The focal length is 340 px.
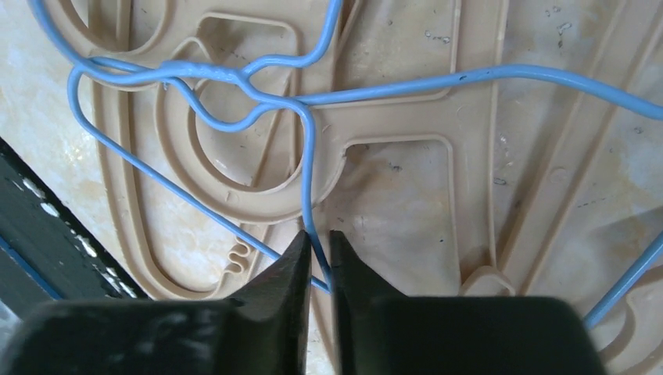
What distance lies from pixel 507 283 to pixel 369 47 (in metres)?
0.113

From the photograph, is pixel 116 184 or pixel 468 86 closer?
pixel 468 86

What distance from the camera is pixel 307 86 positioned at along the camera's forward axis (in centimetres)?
13.1

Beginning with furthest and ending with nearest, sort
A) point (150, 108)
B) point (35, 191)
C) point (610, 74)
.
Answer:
1. point (35, 191)
2. point (150, 108)
3. point (610, 74)

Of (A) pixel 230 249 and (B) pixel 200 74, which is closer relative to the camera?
(B) pixel 200 74

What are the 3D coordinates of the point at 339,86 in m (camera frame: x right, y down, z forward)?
(0.003, -0.043, 0.140)

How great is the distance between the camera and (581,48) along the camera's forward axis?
115 mm

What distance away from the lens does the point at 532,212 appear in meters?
0.141

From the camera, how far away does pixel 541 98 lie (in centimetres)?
12.4

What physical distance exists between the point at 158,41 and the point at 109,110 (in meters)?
0.055

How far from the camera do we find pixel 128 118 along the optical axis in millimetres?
169

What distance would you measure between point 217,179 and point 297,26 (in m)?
0.070

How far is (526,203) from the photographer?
0.140 metres

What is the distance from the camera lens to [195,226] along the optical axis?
0.623 feet

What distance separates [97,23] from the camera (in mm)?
150

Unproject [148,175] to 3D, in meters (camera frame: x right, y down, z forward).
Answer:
(-0.095, -0.008, 0.175)

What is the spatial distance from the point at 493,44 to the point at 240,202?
0.380 feet
